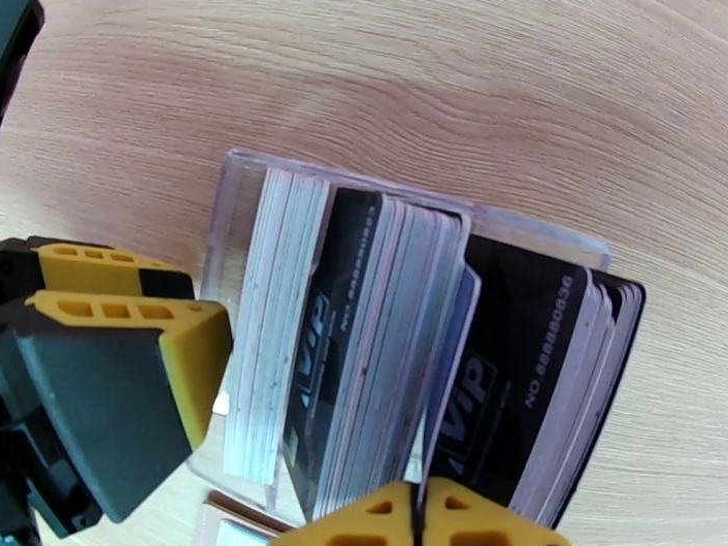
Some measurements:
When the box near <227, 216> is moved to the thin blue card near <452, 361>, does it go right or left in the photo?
right
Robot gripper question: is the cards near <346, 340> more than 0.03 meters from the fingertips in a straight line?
yes
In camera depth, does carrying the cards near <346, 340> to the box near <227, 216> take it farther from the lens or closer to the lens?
farther
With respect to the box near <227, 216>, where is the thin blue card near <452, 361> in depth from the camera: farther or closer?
closer
